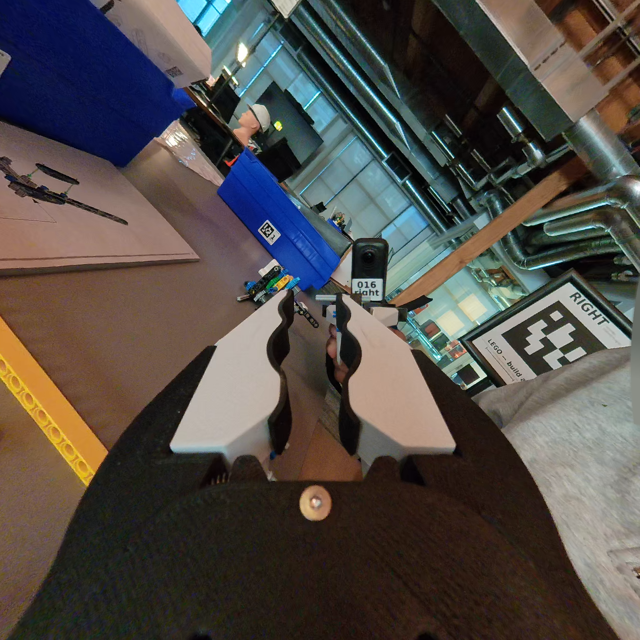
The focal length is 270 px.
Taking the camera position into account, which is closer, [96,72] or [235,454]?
[235,454]

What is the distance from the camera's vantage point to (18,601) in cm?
7.3

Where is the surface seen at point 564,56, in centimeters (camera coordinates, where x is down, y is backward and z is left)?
(-185.3, -188.6, -171.5)

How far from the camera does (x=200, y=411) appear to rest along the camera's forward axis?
0.071 meters

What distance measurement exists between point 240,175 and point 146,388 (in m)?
0.491

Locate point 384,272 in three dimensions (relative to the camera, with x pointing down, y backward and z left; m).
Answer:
(-0.060, -0.341, -0.082)

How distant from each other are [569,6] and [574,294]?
3.180 meters

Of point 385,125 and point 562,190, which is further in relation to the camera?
point 385,125

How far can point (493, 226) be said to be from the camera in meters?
2.608

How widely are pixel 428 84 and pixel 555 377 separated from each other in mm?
4859

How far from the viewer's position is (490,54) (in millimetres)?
2081

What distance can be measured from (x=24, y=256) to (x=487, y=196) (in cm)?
431.2

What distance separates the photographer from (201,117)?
2.273 m

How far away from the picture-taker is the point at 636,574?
0.517 ft

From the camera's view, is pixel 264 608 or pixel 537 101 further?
pixel 537 101

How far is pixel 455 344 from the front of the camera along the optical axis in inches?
196.46

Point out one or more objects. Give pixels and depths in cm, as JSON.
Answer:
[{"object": "blue bin", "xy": [277, 225], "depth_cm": 52.7}, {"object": "grey axle", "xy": [325, 297], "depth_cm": 18.4}, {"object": "instruction booklet", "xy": [69, 225], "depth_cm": 17.0}, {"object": "long yellow beam", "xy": [45, 408], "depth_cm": 9.7}]

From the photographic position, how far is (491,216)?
140.22 inches
